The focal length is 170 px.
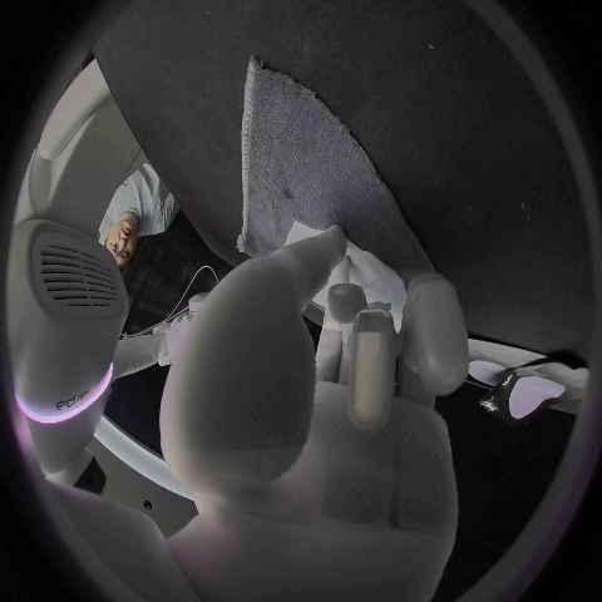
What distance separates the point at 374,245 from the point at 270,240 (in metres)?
0.129

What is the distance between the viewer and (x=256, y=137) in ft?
0.257

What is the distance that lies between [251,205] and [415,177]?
0.141 metres

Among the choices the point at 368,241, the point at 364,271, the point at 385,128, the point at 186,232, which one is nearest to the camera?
the point at 385,128

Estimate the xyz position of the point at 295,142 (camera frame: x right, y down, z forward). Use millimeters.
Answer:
(-4, -67, 73)

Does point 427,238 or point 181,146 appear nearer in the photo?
point 427,238

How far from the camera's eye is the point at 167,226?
757 mm

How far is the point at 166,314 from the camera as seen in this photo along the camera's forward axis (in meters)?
1.086

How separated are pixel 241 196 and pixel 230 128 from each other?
0.072 metres

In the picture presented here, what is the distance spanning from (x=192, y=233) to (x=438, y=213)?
4.616 feet

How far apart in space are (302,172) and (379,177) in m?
0.044

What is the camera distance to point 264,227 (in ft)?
0.586

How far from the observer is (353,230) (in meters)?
0.108

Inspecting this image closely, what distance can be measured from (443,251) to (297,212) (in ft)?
0.341

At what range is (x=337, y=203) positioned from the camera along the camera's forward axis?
0.096 metres

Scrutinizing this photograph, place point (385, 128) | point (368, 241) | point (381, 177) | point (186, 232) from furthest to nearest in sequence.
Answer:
1. point (186, 232)
2. point (368, 241)
3. point (381, 177)
4. point (385, 128)

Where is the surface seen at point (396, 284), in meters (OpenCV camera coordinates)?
(0.077, -0.012, 0.127)

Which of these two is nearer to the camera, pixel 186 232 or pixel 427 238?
pixel 427 238

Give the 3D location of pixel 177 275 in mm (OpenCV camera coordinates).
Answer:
(-958, -169, 1081)

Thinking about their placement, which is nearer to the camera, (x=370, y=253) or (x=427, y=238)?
(x=427, y=238)

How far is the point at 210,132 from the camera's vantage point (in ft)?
0.286

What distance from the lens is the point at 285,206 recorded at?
0.127 metres

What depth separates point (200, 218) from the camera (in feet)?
0.973
